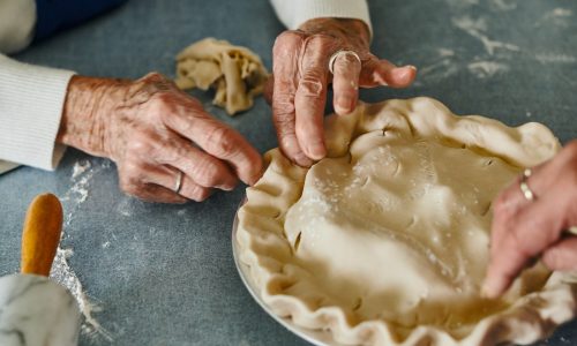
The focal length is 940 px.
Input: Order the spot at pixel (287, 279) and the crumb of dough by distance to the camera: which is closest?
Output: spot at pixel (287, 279)
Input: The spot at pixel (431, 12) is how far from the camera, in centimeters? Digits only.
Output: 97.1
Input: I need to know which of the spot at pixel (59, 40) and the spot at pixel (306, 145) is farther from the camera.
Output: spot at pixel (59, 40)
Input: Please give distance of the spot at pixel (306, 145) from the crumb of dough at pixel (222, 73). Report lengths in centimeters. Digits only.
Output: 17.9
